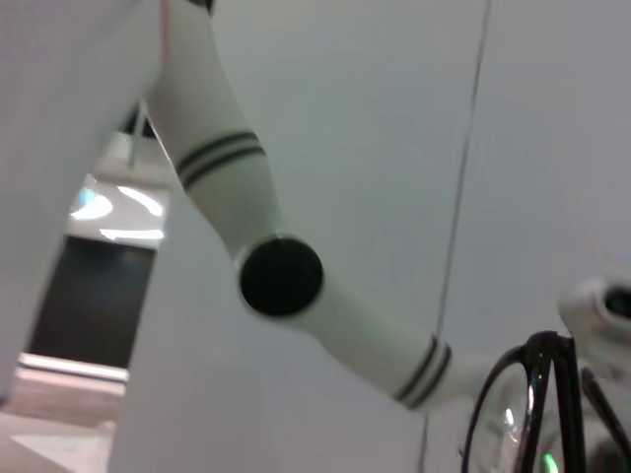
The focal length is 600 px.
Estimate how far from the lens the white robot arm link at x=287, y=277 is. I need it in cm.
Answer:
43.9 centimetres or so.
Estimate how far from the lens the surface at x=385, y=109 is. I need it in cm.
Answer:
76.6 centimetres or so.
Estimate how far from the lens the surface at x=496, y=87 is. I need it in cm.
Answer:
77.3 centimetres or so.
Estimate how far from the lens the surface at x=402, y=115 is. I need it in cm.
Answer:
76.6 centimetres or so.
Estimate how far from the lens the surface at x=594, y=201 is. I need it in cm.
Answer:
76.8 centimetres or so.
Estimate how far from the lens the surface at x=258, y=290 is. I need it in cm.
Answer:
44.0 centimetres or so.
